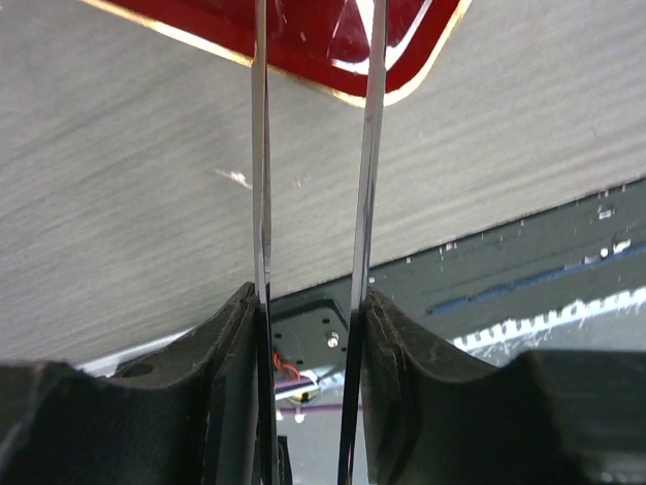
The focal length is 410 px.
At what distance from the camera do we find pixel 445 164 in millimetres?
235

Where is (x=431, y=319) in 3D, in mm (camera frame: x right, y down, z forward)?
(87, 61, 323)

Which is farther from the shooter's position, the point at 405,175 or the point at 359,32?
the point at 405,175

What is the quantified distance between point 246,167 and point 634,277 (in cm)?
29.6

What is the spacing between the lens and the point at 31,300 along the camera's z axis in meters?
0.289

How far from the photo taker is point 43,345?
1.055 ft

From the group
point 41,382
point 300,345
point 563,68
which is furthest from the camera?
point 300,345

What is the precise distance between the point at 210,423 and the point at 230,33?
0.163 m

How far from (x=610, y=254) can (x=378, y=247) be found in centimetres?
17.0

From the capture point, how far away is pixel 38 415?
3.1cm

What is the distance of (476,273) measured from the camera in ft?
0.966

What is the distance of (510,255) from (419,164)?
106 mm

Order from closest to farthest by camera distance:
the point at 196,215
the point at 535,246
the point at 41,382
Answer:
the point at 41,382
the point at 196,215
the point at 535,246

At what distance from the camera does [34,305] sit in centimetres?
29.2

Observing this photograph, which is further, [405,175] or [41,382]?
[405,175]

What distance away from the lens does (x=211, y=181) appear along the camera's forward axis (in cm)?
23.4

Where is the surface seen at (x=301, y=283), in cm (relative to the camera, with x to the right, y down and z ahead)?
(-1.5, 2.9, 29.2)

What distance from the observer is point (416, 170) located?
236mm

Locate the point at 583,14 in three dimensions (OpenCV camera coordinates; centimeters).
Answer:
(12.1, -10.6, 18.7)

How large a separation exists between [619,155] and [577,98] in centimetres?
5.3

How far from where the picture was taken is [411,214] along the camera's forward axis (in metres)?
0.257

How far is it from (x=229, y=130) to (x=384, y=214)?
0.106m

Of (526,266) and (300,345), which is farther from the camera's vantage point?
(300,345)
